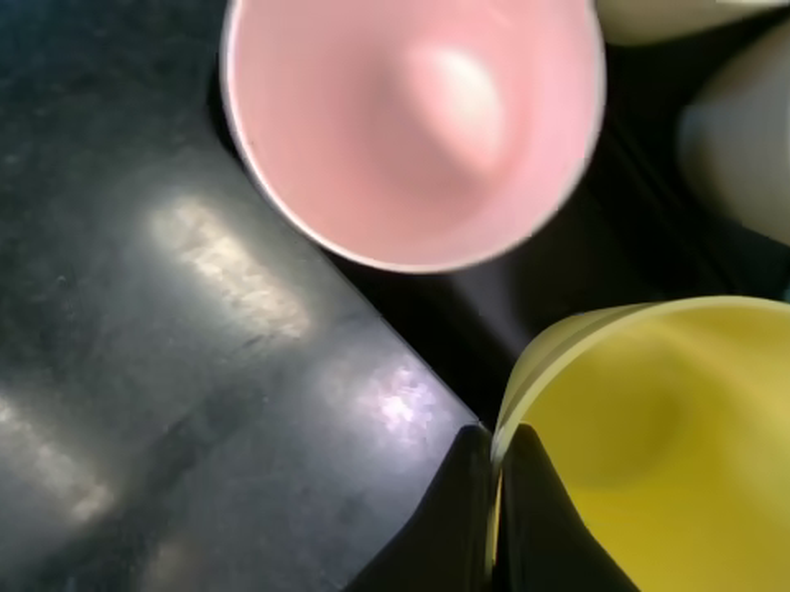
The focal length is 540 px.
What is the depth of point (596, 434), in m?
0.155
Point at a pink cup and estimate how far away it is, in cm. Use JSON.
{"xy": [415, 106], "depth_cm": 18.1}
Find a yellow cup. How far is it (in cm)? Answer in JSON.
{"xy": [739, 436], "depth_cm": 13.0}
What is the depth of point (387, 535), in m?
0.069
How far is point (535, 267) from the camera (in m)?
0.205
